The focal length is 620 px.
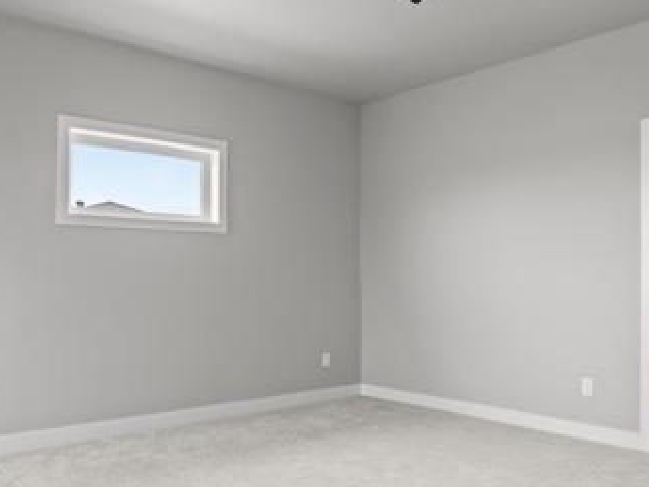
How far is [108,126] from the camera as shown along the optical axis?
168 inches

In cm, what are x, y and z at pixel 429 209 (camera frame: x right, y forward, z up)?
(88, 543, 28)

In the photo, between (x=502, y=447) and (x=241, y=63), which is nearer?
(x=502, y=447)

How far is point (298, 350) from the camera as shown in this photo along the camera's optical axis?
5.35m

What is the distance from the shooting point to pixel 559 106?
465 cm

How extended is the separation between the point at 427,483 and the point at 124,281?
244 centimetres

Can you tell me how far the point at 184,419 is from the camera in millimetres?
4512

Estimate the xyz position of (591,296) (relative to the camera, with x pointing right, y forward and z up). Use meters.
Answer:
(1.82, 4.40, -0.38)

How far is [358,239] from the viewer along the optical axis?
5.96 meters

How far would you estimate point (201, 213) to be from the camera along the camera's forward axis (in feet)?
15.9

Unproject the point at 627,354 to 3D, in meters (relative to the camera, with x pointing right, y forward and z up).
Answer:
(1.97, 4.19, -0.74)

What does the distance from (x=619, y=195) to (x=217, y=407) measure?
10.6ft

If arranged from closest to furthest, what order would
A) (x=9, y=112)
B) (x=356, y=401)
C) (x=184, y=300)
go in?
(x=9, y=112)
(x=184, y=300)
(x=356, y=401)

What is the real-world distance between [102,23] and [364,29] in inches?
66.7

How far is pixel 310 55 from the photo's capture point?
15.4 ft

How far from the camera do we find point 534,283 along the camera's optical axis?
470cm

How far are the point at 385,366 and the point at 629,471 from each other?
2.42 meters

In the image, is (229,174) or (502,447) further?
(229,174)

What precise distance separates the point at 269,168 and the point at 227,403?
196 centimetres

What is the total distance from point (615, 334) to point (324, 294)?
2.36 meters

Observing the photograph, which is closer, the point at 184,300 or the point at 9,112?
the point at 9,112

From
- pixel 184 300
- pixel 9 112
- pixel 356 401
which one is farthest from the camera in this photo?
pixel 356 401

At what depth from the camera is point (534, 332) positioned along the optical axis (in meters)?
4.66
